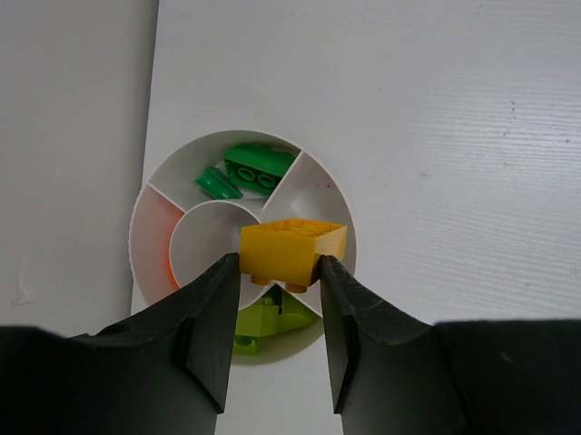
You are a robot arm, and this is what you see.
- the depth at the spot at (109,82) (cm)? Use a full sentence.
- Measured from the camera, the spot at (109,82) is 28.9 centimeters away.
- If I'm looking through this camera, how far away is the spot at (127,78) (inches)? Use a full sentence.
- Looking through the camera, the spot at (127,78) is about 12.1 inches away.
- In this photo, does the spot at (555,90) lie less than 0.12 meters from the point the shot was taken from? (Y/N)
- N
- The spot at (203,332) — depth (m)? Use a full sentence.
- Measured from the camera, the spot at (203,332) is 0.088 meters away.
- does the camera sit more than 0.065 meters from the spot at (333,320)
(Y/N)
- Y
